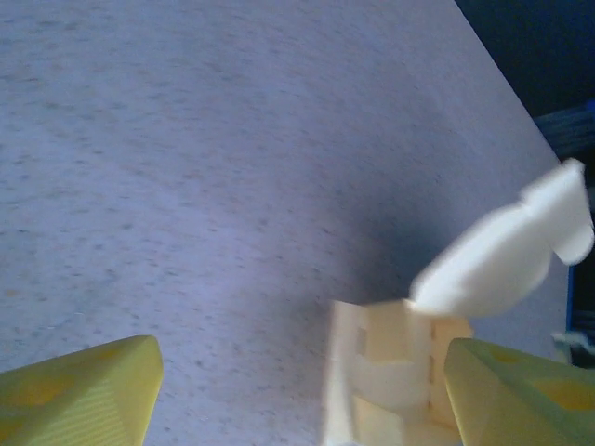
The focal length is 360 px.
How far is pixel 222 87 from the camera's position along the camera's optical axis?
0.254 meters

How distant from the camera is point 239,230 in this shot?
10.04 inches

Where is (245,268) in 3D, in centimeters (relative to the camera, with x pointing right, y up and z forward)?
(-3.6, -3.2, 25.6)

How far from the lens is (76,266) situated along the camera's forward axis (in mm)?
191

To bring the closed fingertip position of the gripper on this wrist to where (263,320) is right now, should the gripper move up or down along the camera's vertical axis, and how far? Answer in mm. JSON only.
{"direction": "down", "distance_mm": 37}

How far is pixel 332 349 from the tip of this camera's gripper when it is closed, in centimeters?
22.4

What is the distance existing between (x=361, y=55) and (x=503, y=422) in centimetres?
34.9

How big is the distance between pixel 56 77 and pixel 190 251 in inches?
4.73

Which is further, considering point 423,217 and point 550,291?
point 550,291

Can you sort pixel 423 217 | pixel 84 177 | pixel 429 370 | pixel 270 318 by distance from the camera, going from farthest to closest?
pixel 423 217, pixel 429 370, pixel 270 318, pixel 84 177

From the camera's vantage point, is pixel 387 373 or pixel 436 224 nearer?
pixel 387 373

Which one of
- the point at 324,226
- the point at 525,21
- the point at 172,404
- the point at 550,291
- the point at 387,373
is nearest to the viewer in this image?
the point at 172,404

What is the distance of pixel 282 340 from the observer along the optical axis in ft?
0.890

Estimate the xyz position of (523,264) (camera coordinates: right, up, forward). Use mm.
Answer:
(179, -33, 284)

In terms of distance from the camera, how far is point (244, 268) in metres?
0.255

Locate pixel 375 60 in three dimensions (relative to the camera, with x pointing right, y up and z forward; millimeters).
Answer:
(79, 164, 365)

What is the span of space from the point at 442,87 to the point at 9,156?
44.2 centimetres

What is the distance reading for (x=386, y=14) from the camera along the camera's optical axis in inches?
15.10

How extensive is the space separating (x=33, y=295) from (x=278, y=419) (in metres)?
0.181

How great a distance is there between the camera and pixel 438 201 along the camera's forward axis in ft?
1.392

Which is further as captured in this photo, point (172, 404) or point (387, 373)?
point (387, 373)

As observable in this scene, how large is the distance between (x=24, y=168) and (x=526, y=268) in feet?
1.147

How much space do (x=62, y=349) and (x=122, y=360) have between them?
14.2cm

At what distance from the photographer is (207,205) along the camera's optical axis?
9.49 inches

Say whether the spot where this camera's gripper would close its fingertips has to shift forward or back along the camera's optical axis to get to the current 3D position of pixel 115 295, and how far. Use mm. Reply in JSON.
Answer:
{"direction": "forward", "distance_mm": 109}

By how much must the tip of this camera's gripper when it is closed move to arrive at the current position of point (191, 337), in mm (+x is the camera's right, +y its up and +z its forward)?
(-68, -39, 135)

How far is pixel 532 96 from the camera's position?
601 mm
